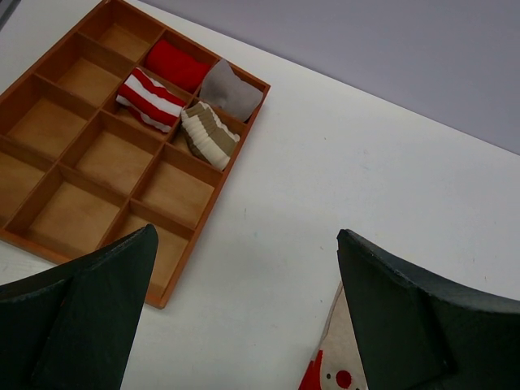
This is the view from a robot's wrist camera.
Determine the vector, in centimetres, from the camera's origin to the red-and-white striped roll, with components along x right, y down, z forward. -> (-13.8, -11.9, 40.9)
